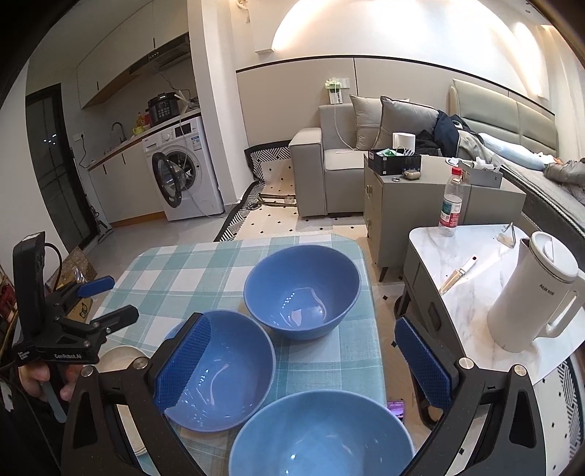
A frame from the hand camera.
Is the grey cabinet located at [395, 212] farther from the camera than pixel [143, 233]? no
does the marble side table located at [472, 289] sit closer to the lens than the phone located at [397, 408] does yes
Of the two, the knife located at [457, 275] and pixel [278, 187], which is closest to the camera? That's the knife located at [457, 275].
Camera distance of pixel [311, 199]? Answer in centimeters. Depth: 141.7 centimeters.
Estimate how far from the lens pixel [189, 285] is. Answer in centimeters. Looks like 46.5 centimeters.
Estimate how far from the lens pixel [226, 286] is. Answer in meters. It's about 0.451 meters away.
